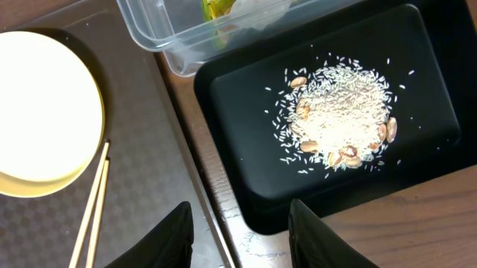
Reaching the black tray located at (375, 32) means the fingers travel 15 cm right, 6 cm up and 22 cm forward.
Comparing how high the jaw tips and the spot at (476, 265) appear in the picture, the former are higher.
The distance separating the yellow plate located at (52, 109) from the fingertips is 30 cm.
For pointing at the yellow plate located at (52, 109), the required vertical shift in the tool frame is down.
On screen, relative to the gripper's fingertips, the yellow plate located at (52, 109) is higher.
